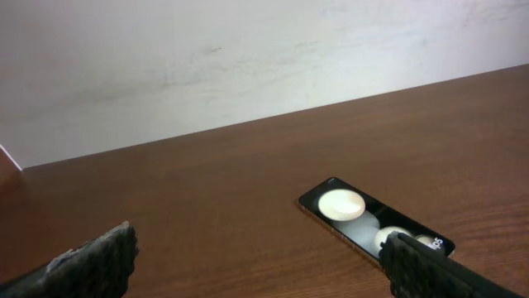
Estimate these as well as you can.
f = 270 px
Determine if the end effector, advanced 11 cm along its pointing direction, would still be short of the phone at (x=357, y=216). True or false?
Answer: True.
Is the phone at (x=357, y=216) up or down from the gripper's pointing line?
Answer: It's down in the gripper's frame.
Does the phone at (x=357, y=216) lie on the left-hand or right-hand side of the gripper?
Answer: It's right for the phone at (x=357, y=216).
